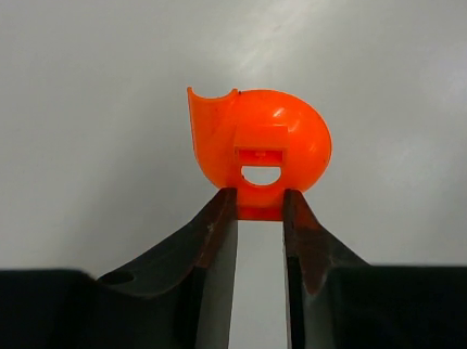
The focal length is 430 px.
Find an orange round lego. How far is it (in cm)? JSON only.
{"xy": [252, 127], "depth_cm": 12.5}
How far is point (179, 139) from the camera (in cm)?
31.6
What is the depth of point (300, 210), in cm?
11.5
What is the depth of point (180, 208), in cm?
32.3
